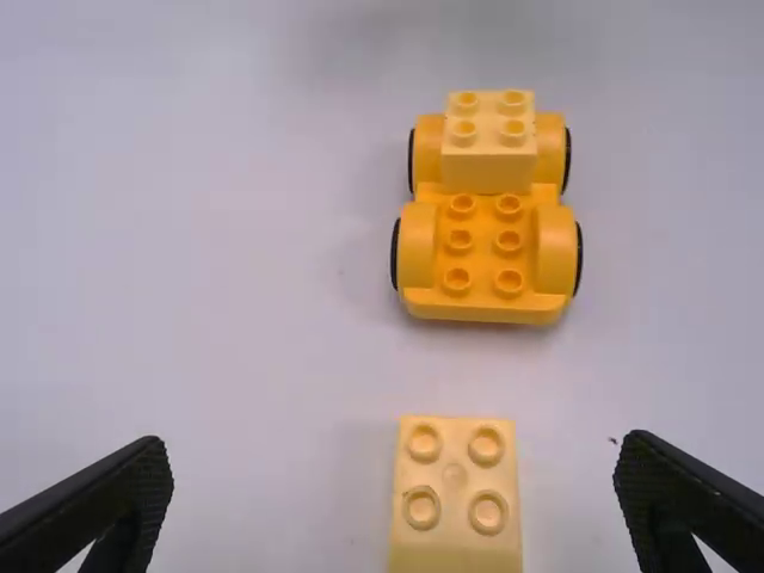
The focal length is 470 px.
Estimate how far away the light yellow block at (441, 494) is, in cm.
11.8
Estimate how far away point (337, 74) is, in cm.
25.3
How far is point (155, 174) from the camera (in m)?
0.23
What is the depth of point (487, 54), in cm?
24.8
